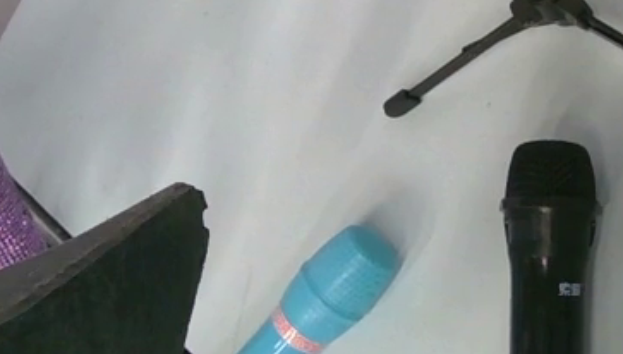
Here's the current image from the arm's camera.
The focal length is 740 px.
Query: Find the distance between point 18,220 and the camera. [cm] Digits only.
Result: 34.9
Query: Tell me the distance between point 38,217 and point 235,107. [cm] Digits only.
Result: 21.7
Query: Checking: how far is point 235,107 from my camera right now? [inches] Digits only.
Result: 21.5
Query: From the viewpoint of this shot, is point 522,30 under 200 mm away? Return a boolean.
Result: False
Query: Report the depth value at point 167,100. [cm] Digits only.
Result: 59.3
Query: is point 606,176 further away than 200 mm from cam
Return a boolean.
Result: True
